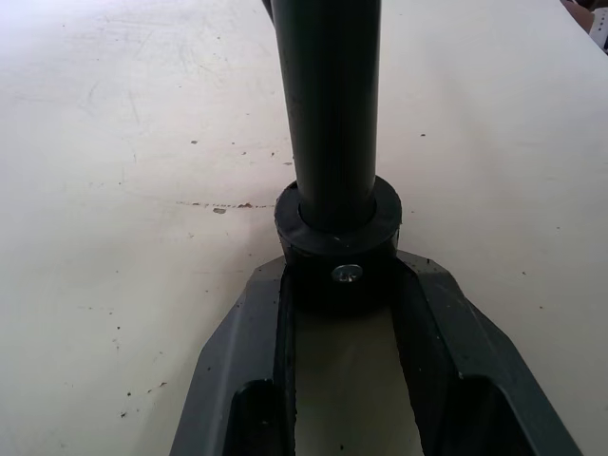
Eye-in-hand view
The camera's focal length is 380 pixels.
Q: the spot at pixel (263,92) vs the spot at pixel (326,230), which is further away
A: The spot at pixel (263,92).
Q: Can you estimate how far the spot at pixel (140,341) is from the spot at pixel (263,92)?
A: 12.0 cm.
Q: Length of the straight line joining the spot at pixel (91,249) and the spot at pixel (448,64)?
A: 17.2 cm.
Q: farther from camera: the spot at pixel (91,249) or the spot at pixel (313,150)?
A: The spot at pixel (91,249).
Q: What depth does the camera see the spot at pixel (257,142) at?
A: 14.7 cm.
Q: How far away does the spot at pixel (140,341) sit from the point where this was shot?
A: 9.7 cm.
